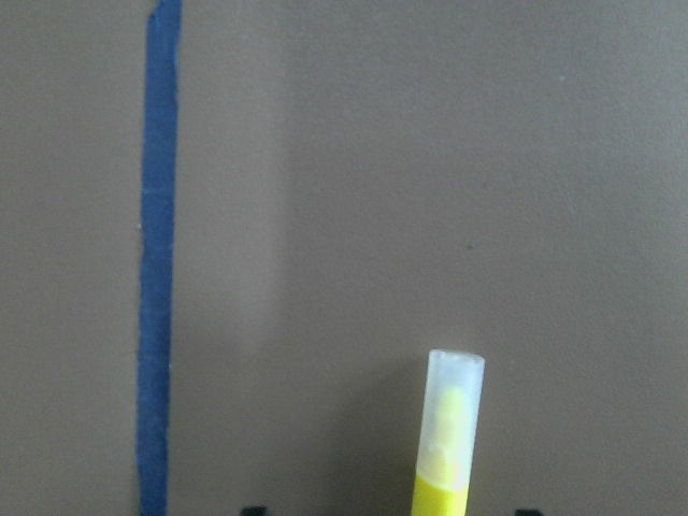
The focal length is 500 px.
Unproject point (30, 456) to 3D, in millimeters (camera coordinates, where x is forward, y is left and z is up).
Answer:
(154, 98, -62)

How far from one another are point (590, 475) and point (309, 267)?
0.109 m

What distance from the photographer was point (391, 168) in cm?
14.9

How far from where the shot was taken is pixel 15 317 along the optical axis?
152mm

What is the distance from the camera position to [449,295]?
0.151 metres

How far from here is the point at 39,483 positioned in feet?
0.507

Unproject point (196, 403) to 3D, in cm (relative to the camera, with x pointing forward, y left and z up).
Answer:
(15.3, 4.6, -4.5)

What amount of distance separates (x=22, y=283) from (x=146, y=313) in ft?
0.128

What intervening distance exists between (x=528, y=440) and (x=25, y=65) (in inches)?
7.47

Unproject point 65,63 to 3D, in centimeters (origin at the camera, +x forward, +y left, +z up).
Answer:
(14.7, 8.3, 5.7)

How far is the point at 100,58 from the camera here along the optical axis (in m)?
0.147

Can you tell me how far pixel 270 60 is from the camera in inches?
5.79

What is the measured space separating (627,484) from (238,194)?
15.0 cm

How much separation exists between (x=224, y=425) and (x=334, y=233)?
68 millimetres

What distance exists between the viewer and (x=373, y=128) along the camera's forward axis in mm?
148

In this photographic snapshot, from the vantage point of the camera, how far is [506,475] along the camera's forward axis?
154 millimetres

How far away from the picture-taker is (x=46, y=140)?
0.149m

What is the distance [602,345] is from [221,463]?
12.2cm
